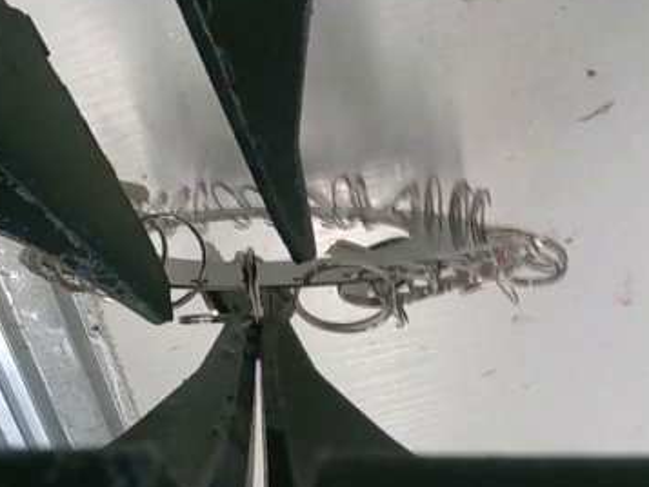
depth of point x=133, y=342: 329mm
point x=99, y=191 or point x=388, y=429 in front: point x=99, y=191
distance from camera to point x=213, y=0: 82mm
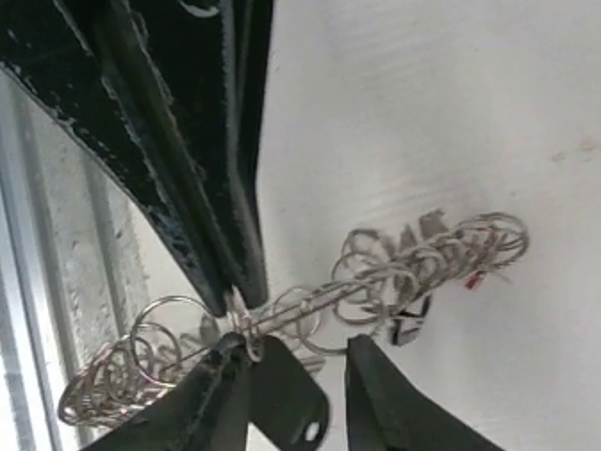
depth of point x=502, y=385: 288mm
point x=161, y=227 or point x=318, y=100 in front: point x=161, y=227
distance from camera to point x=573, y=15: 295mm
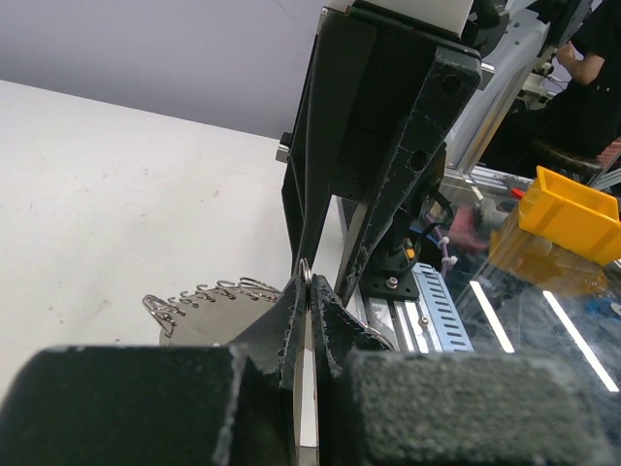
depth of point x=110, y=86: 637mm
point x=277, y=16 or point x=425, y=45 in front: point x=425, y=45
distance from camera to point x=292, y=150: 203mm
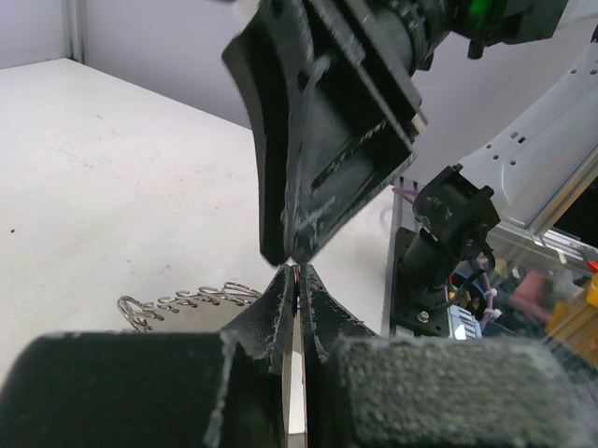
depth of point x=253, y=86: 186mm
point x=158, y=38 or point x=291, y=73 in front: point x=291, y=73
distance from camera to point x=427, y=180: 746mm
